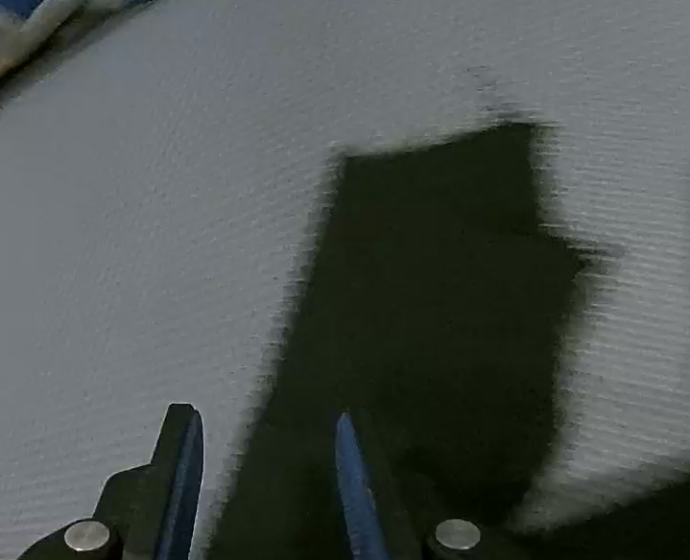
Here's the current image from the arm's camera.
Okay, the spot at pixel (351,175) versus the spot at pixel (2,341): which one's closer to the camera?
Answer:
the spot at pixel (351,175)
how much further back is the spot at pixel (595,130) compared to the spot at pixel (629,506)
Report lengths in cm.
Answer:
4.6 cm
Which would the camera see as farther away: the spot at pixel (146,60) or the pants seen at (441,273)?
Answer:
the spot at pixel (146,60)
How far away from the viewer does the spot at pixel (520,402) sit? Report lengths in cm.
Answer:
18.4 cm
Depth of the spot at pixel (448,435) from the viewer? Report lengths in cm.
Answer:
18.9 cm
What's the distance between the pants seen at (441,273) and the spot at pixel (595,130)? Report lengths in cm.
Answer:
8.0 cm
